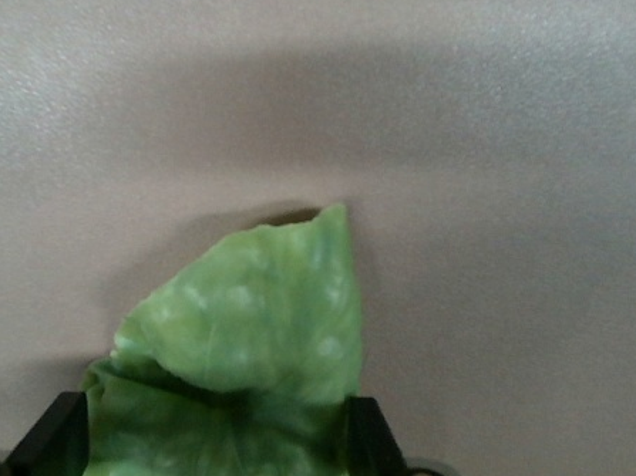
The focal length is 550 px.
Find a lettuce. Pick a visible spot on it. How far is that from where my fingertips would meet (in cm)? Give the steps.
Where the fingertips would meet: pixel (217, 431), depth ≈ 16.4 cm
Lettuce: pixel (224, 384), depth ≈ 14.1 cm
Forward = object depth - fingertip depth = 14.1 - 16.4 = -2.3 cm
Right of the fingertips ≈ 0.3 cm
Down from the fingertips ≈ -2.1 cm
Distance = sqrt(forward^2 + right^2 + down^2) = sqrt((-2.3)^2 + 0.3^2 + (-2.1)^2) = 3.1 cm
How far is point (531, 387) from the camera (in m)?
0.17
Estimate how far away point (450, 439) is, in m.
0.17
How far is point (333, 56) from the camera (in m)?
0.14
